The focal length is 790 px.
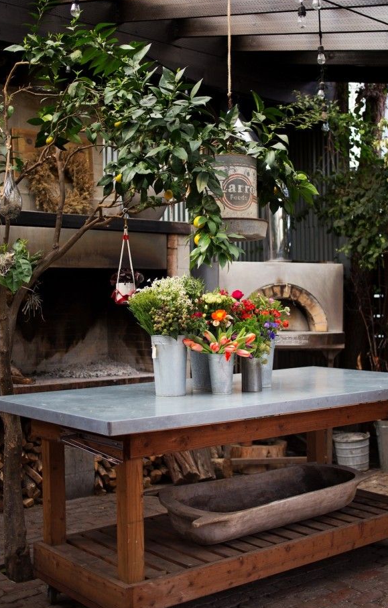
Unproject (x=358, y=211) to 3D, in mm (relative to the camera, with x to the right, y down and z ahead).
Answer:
(1532, -859, 7300)

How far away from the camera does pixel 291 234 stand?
8.48 meters

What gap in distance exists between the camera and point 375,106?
8239 millimetres

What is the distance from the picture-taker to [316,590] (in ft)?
14.3

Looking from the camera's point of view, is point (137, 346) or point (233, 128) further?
point (137, 346)

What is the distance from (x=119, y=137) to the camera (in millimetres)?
4490

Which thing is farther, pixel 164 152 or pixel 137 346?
pixel 137 346

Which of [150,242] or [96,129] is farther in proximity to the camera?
[150,242]

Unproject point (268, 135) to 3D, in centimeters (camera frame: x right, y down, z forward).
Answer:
(43, -98, 457)

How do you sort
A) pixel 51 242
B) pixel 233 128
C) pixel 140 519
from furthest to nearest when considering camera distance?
pixel 51 242 → pixel 233 128 → pixel 140 519

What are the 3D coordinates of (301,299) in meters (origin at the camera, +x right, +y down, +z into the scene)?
(1.05, -0.04, 7.66)

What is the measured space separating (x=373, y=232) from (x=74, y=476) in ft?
11.2

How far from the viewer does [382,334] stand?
7.95 metres

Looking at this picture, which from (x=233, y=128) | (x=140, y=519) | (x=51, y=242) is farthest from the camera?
(x=51, y=242)

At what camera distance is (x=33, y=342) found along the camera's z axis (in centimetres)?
725

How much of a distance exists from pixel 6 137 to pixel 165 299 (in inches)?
57.4

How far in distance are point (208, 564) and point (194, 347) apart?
42.7 inches

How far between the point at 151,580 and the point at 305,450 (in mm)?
4495

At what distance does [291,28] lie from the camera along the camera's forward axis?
6266mm

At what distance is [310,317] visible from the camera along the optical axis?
771 centimetres

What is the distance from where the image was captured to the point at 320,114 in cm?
735

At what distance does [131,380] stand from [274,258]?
2.02 m

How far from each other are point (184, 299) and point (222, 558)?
133cm
